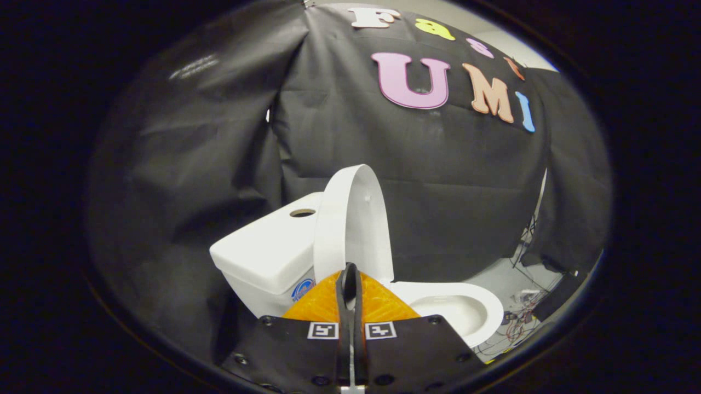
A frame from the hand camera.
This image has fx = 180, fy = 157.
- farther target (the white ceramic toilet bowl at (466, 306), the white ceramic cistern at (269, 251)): white ceramic toilet bowl
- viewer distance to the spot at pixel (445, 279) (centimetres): 80
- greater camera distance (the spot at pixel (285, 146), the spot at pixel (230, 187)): spot at pixel (285, 146)
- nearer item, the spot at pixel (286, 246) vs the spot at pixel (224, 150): spot at pixel (286, 246)
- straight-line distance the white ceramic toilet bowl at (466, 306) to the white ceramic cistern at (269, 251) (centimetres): 54
